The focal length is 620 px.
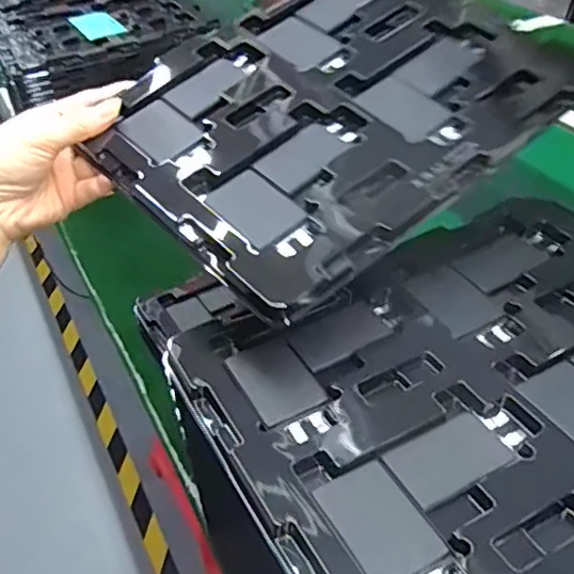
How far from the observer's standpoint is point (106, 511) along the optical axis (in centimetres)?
131.0

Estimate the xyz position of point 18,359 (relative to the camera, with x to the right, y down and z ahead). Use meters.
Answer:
(-0.658, 0.177, 1.492)

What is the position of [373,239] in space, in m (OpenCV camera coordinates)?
(0.046, -0.025, 0.336)

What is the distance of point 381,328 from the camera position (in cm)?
35.6

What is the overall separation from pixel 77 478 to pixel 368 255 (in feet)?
4.087

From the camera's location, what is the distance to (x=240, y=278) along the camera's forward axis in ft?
1.081

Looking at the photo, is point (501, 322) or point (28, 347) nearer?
point (501, 322)

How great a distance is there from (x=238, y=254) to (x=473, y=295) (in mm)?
143

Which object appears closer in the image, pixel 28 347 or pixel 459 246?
pixel 459 246

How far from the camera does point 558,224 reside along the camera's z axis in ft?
1.348

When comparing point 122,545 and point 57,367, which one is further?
point 57,367

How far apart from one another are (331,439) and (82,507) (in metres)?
1.173

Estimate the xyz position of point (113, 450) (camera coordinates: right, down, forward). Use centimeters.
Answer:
(-41.5, 39.3, 145.4)

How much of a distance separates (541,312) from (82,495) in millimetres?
1223

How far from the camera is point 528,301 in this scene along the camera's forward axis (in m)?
0.363

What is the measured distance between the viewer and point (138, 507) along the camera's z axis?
1.344m

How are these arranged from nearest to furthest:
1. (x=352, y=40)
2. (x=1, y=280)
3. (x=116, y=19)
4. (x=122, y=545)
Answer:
(x=352, y=40), (x=116, y=19), (x=122, y=545), (x=1, y=280)

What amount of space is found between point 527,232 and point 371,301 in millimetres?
120

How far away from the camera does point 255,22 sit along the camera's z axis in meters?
0.456

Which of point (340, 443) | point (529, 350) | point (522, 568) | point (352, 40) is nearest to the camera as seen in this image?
point (522, 568)

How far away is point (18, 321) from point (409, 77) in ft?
4.307

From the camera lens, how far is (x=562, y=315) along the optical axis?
355 millimetres

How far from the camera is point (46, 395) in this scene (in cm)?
150.9
